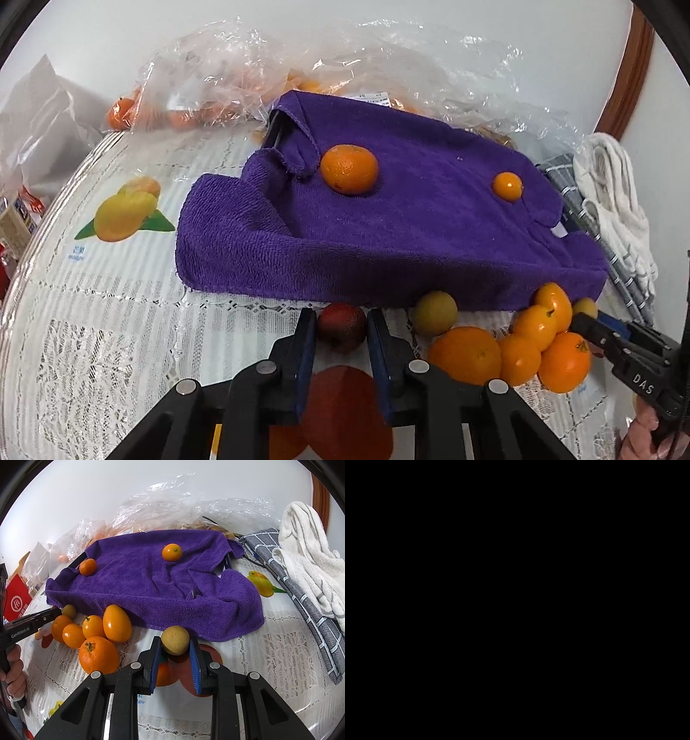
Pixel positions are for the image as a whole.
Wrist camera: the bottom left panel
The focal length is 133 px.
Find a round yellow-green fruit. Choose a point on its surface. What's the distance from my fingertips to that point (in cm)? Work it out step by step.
Where the fingertips would meet: at (176, 643), depth ≈ 12.9 cm
Round yellow-green fruit: at (175, 639), depth ≈ 10.9 cm
Ahead = object depth − fingertip depth = 10.9 − 12.9 = -2.0 cm
Right of the fingertips ≈ -0.1 cm
Down from the fingertips ≈ -0.8 cm
Distance = √(ahead² + right² + down²) = √((-2.0)² + (-0.1)² + (-0.8)²) = 2.2 cm
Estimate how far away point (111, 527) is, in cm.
28.5
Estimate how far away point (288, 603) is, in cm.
14.4
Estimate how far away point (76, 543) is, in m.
0.286
